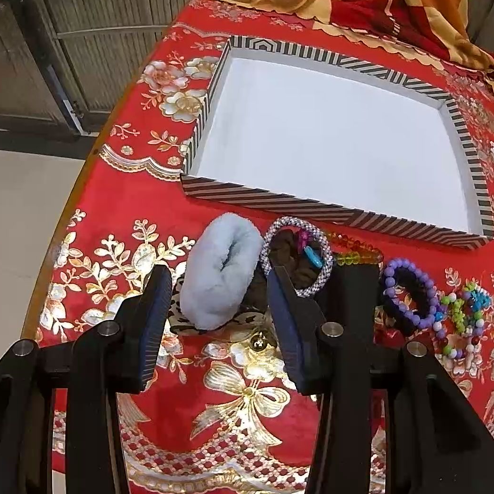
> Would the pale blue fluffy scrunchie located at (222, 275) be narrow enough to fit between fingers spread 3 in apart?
Yes.
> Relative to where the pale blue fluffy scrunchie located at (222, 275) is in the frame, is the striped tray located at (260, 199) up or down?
up
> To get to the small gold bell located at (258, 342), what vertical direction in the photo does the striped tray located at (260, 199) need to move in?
down
